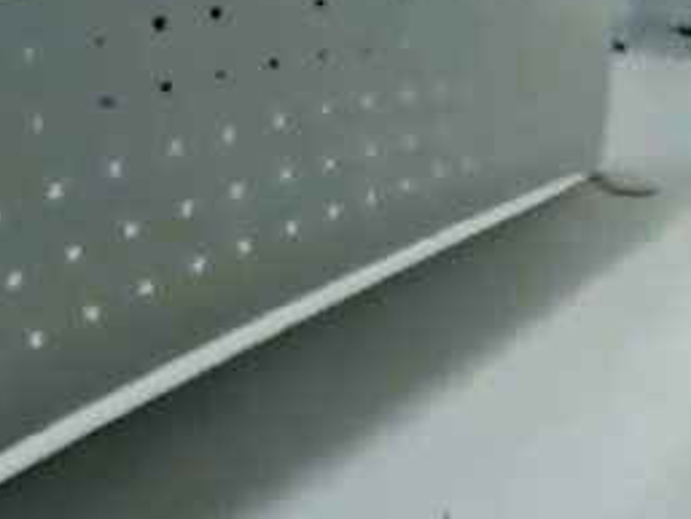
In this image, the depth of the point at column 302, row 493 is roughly 187 mm.
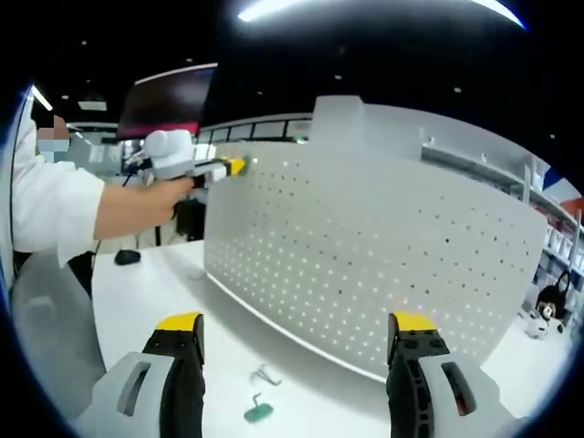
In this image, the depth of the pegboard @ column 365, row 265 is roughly 267 mm.
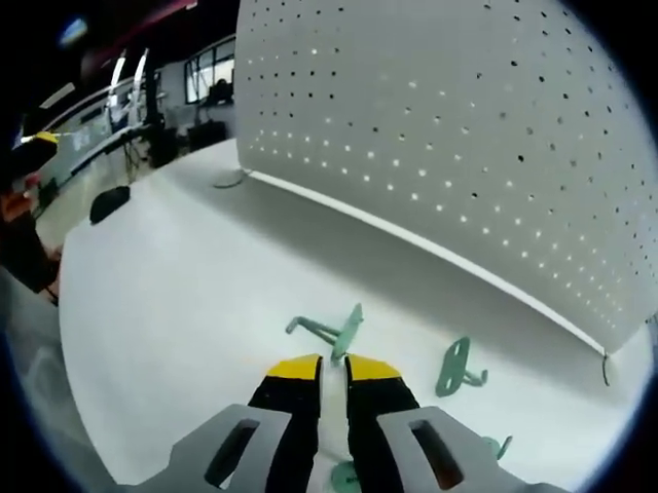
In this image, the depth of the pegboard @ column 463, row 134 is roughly 133 mm.
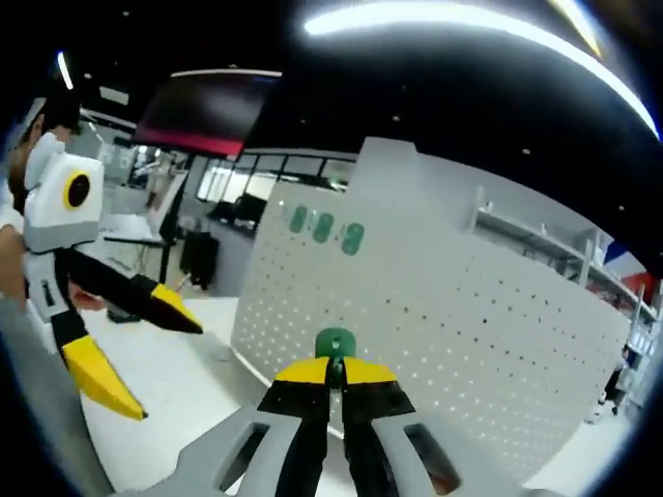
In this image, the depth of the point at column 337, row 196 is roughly 320 mm.
